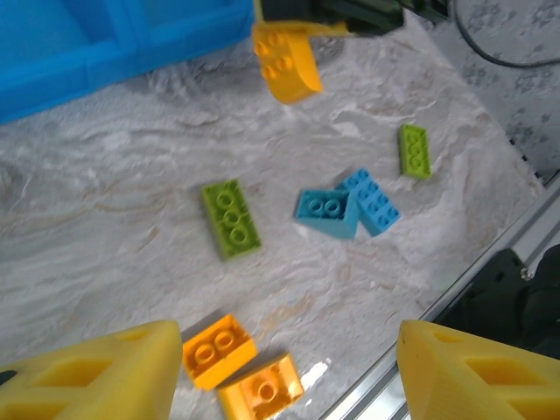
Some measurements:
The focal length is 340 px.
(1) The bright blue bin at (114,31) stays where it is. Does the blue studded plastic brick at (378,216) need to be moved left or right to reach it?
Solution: Left
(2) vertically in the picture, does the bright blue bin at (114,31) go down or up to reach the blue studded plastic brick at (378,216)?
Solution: Down
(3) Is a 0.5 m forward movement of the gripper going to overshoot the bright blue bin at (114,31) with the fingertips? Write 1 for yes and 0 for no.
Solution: 1
